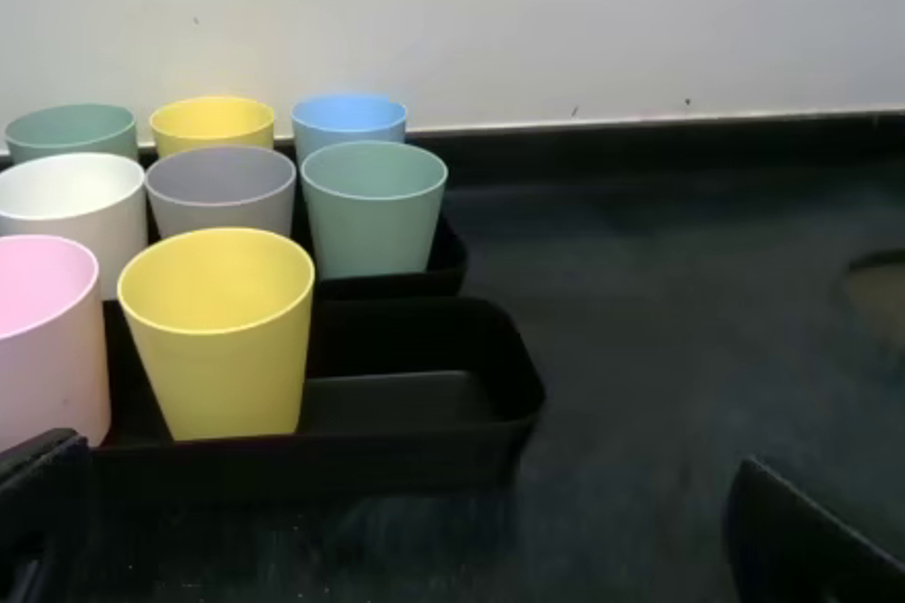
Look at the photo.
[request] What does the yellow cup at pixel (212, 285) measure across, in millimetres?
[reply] 62 mm
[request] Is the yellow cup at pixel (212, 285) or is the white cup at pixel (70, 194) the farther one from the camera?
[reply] the white cup
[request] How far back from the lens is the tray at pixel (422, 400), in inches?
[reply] 12.9 in
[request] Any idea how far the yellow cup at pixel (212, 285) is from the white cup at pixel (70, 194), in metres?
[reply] 0.129 m
